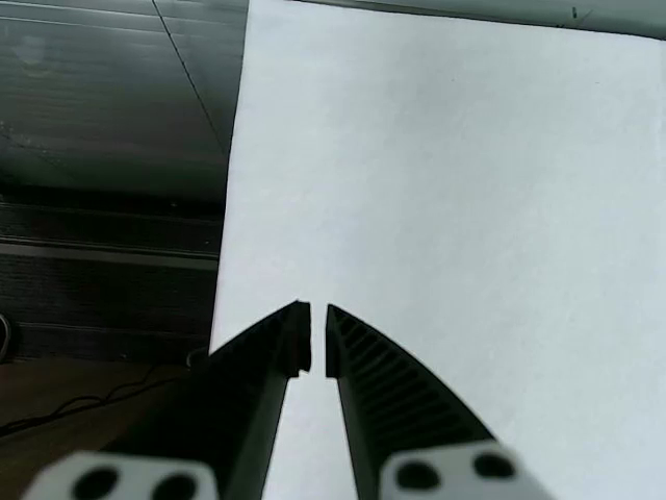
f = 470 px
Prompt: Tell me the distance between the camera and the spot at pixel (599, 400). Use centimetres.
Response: 28.2 cm.

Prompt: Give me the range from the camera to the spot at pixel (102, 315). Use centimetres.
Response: 100.7 cm.

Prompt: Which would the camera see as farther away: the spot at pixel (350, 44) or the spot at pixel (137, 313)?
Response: The spot at pixel (137, 313).

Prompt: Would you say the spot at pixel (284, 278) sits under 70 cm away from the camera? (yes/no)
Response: Yes.

